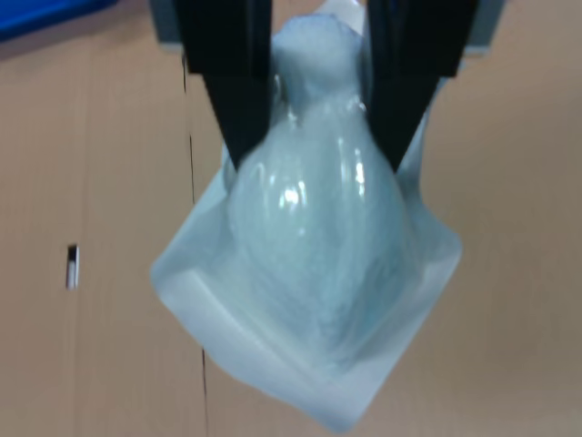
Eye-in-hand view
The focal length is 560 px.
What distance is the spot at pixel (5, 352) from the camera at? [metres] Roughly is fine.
0.33 m.
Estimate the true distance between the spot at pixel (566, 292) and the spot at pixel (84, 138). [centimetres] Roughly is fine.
31 cm.
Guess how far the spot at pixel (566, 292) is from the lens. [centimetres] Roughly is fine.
27 cm.
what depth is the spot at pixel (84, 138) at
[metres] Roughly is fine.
0.39 m.
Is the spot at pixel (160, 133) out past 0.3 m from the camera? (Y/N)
Y.
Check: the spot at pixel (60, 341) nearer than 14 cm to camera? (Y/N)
N.
